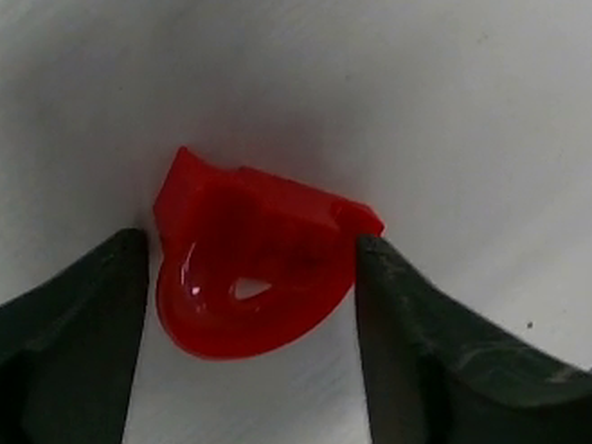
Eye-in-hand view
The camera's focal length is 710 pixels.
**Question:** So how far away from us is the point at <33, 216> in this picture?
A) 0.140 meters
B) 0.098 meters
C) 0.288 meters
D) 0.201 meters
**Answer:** A

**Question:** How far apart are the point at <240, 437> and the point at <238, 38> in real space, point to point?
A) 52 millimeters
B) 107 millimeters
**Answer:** B

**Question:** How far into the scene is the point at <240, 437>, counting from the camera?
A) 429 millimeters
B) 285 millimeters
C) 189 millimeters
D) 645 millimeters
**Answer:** C

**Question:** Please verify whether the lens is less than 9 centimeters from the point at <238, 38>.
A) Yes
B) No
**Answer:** B

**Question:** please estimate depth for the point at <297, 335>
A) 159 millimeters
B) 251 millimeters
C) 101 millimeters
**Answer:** A

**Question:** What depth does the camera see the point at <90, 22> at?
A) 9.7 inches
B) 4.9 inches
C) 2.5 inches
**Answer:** B

